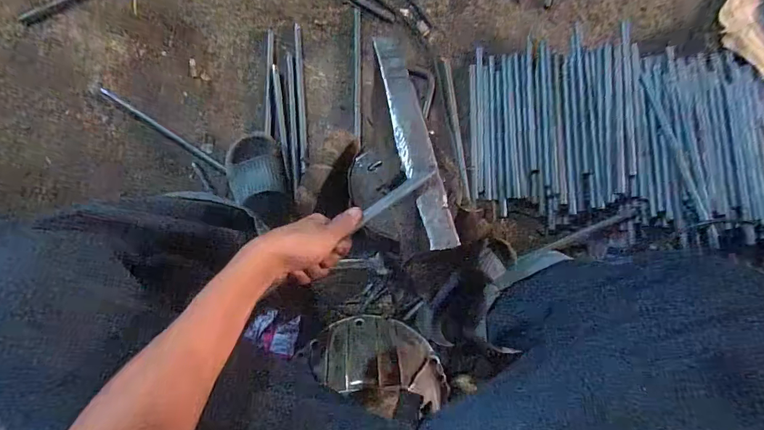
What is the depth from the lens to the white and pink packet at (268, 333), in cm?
82.2
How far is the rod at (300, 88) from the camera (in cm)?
85.7
